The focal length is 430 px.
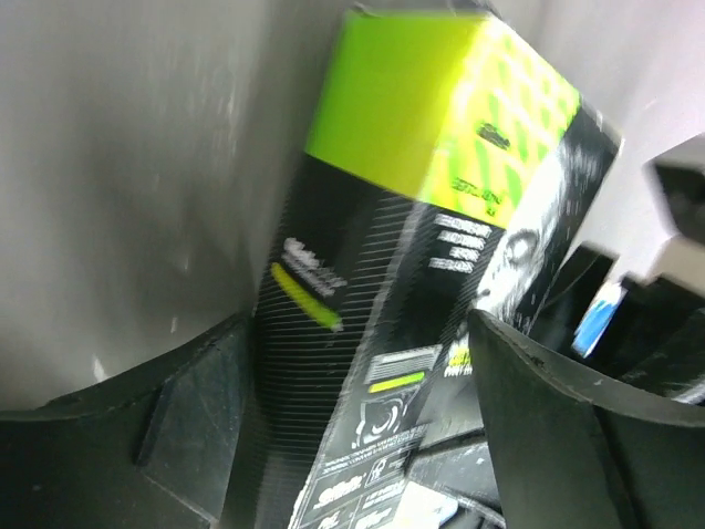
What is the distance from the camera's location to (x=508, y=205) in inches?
5.15

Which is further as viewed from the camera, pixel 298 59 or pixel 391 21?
pixel 298 59

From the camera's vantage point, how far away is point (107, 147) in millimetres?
105

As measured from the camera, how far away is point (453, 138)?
10.3 cm

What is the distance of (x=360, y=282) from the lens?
0.114 meters

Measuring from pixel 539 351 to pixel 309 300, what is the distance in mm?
61

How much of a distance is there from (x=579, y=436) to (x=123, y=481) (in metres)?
0.075

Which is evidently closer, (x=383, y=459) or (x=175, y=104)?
(x=175, y=104)

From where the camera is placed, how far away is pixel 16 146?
9.4 centimetres

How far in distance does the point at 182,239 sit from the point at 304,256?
0.036 meters

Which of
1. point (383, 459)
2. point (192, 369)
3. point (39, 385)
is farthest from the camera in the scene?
point (383, 459)

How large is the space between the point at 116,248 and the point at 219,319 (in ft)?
0.135

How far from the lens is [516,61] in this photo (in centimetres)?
10.6

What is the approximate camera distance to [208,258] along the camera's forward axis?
0.437ft

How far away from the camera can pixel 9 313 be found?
10.6 centimetres

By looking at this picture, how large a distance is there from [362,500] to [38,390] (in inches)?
4.19

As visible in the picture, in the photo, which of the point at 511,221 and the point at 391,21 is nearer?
the point at 391,21

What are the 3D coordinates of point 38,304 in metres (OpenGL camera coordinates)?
(-0.080, -0.010, -0.109)

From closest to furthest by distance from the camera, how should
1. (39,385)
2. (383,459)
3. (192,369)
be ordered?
(192,369) → (39,385) → (383,459)

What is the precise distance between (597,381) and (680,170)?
135mm

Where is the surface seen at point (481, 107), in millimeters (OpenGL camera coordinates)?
(32, 38, -105)

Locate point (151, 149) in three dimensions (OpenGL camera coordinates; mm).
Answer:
(-52, 29, -111)

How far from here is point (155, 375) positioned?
0.089 meters
